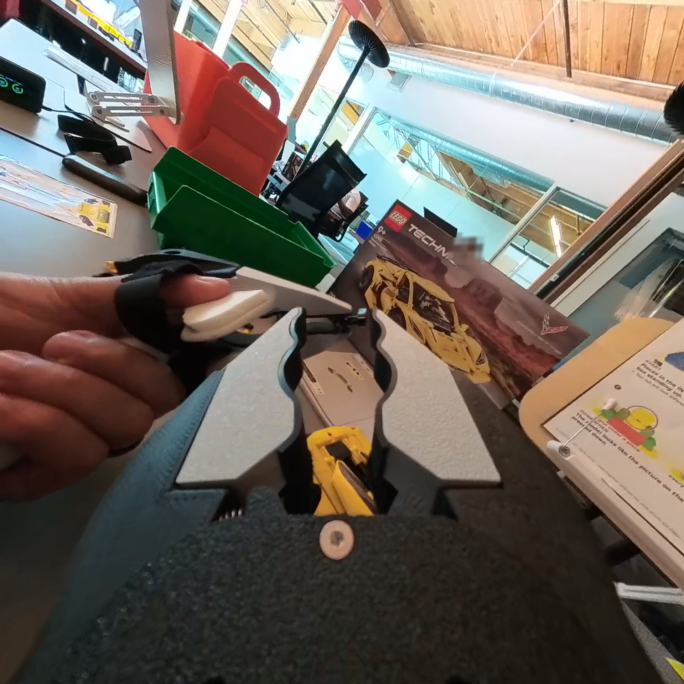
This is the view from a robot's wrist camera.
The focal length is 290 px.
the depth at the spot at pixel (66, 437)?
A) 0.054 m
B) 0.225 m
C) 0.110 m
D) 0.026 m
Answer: C
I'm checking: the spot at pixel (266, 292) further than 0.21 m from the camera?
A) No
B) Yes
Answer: A
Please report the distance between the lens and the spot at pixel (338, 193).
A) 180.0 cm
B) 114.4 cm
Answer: A
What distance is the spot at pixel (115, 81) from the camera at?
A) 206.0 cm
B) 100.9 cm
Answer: A
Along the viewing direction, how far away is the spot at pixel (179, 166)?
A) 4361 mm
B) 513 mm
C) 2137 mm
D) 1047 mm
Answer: B
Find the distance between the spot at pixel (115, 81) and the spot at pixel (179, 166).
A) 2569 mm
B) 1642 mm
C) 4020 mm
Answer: A
